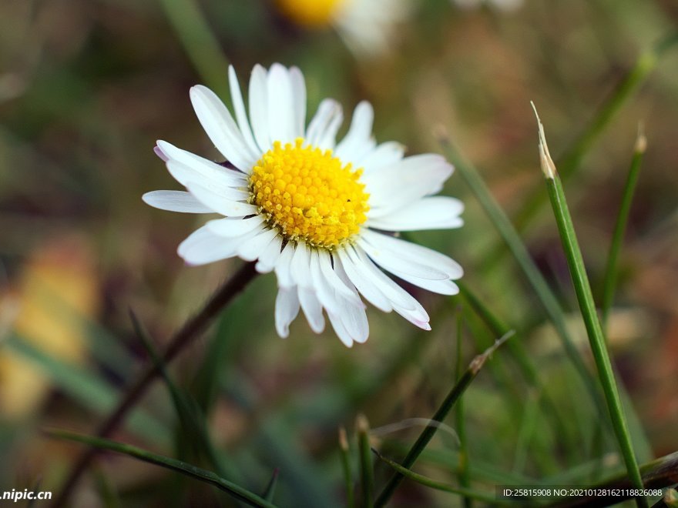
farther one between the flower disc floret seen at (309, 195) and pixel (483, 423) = pixel (483, 423)
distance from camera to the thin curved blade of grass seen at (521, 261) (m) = 0.065
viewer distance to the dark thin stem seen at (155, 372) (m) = 0.056
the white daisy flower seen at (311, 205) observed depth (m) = 0.055
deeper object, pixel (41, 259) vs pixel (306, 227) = pixel (41, 259)
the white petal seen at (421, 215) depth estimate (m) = 0.060
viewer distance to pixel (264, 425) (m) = 0.075
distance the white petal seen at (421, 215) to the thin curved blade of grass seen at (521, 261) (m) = 0.010
